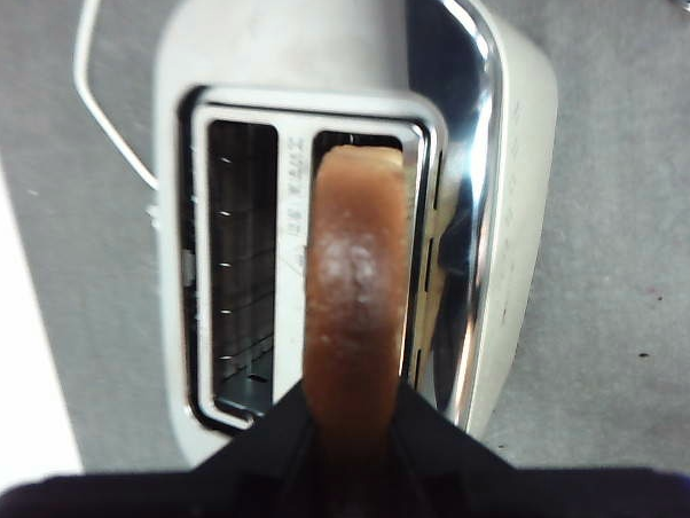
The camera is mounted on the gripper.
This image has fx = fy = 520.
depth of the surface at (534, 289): 35.6 cm
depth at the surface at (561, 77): 31.4 cm
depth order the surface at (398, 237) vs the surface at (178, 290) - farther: the surface at (178, 290)
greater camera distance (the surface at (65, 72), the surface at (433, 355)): the surface at (65, 72)
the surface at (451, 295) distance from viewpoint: 18.5 cm
